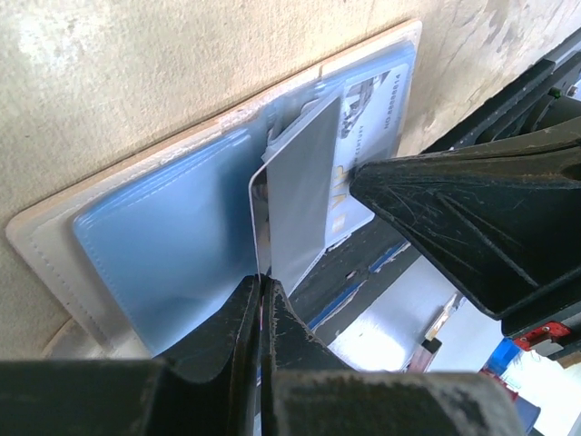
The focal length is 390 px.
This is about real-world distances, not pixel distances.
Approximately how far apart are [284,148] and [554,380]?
9.999ft

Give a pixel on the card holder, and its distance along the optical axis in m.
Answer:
(156, 241), 0.111 m

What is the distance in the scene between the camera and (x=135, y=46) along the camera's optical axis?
8.7cm

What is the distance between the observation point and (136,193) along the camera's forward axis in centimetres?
9.9

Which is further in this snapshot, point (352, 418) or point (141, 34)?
point (141, 34)

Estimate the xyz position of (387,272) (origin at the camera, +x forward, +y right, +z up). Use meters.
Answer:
(0.303, 0.075, -0.043)

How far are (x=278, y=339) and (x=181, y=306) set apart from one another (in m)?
0.06

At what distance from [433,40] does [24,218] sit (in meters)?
0.18

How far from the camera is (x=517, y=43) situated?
0.862 ft

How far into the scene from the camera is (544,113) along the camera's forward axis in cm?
33.3

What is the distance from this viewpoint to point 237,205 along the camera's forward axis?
0.13 meters

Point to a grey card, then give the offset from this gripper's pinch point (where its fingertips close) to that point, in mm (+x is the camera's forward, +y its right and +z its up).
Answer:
[303, 195], offset (0, 15, 34)

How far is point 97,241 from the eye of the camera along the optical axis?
9.6 centimetres

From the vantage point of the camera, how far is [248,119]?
0.387 ft

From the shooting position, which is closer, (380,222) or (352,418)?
(352,418)

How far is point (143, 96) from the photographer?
9.4 cm

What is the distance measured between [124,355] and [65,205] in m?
0.07

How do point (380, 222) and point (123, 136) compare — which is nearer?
point (123, 136)

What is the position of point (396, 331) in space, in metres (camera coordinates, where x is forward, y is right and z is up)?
(0.453, 0.123, -0.131)
